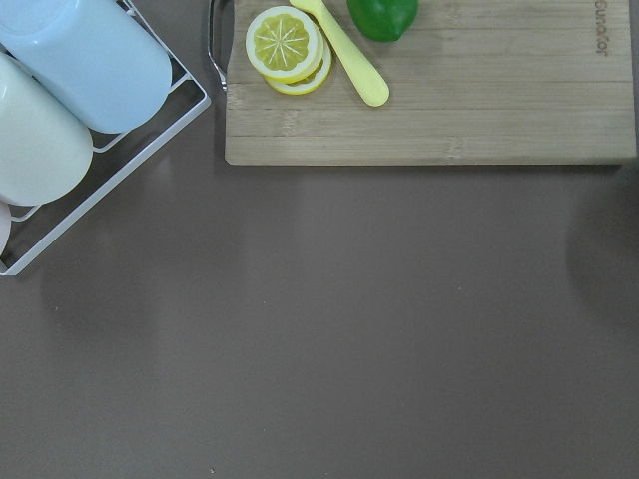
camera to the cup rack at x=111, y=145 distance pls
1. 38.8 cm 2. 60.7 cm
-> 1
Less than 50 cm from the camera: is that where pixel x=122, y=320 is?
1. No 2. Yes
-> 2
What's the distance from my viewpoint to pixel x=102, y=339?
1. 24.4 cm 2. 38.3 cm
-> 2
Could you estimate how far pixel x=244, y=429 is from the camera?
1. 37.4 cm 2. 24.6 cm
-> 1
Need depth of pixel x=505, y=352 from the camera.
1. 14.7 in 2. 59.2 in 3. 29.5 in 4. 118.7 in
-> 1
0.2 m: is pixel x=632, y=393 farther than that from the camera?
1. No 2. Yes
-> 2
